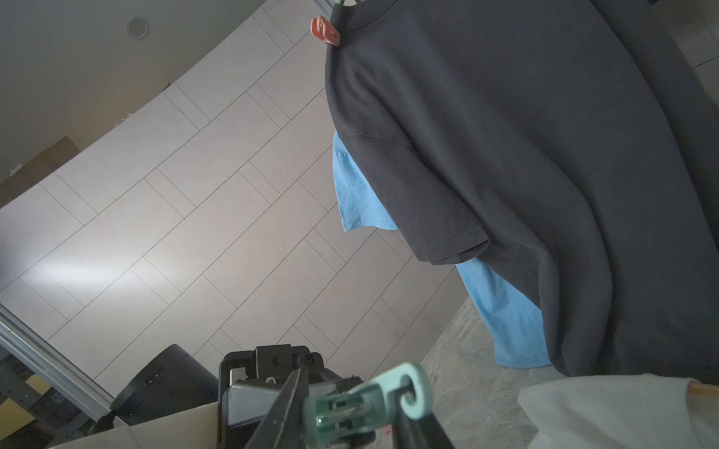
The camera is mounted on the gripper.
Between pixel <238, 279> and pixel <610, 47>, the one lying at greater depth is pixel <238, 279>.
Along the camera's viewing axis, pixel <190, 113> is 627 millimeters out.
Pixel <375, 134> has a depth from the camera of 344 millimeters.
